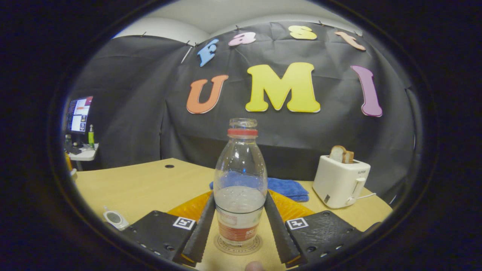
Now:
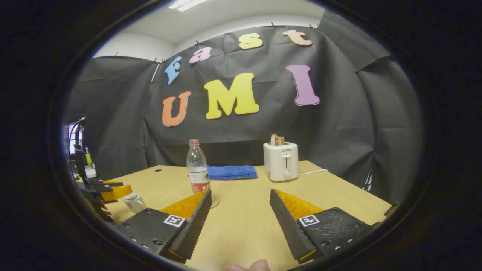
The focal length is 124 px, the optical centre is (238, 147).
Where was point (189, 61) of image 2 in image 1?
[229, 43]
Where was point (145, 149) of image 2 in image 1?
[161, 136]
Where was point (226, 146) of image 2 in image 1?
[268, 150]
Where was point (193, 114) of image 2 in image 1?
[228, 103]
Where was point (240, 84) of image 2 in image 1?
[297, 74]
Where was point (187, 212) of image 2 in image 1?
on the gripper
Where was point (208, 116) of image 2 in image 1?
[248, 108]
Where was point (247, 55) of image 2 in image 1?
[301, 45]
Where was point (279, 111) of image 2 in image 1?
[341, 117]
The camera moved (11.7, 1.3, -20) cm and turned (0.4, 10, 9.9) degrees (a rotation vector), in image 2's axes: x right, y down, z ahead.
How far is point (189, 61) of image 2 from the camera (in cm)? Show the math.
Match in image 1: (229, 43)
Lens distortion: too large to triangulate
Depth by eye ≈ 87.6 cm
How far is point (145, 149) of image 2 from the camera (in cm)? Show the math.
Match in image 1: (161, 136)
Lens distortion: too large to triangulate
Depth by eye ≈ 93.6 cm
